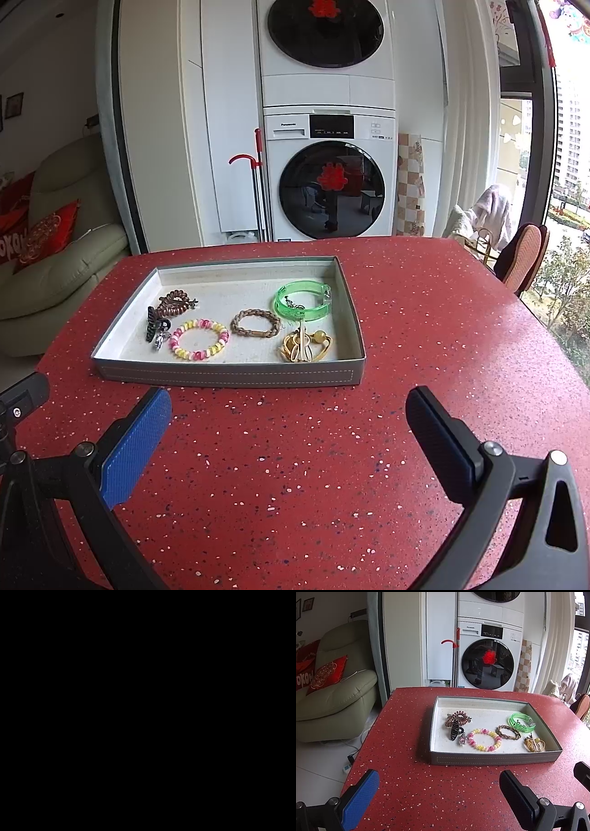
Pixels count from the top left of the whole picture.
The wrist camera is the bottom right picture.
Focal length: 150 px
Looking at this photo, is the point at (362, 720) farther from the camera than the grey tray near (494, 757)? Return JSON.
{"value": true}
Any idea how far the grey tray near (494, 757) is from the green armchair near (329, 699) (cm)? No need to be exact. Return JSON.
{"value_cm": 97}
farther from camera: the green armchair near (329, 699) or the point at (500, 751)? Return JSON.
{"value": "green armchair near (329, 699)"}
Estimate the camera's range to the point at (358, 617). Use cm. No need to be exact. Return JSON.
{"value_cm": 136}
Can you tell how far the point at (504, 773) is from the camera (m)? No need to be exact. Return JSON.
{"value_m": 0.09}
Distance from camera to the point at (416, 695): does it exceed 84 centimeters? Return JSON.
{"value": false}
